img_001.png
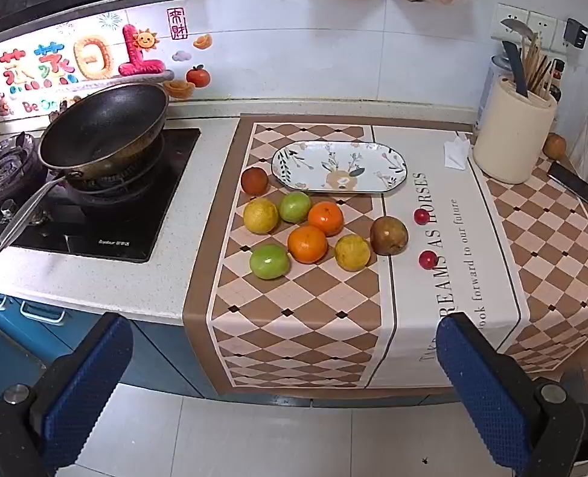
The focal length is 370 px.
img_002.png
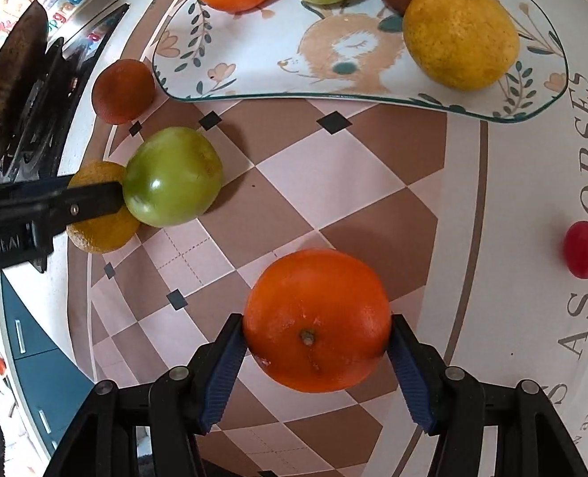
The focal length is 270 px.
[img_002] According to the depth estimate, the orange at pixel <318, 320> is 0.087 m from the camera.
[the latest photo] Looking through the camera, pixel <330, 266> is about 0.096 m away.
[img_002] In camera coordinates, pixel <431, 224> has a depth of 0.123 m.
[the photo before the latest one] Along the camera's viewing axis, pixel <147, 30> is 0.726 m out.
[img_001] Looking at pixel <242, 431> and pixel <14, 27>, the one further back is pixel <242, 431>.
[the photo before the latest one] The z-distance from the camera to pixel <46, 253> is 0.637 m.
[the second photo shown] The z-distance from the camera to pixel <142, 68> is 0.158 m.
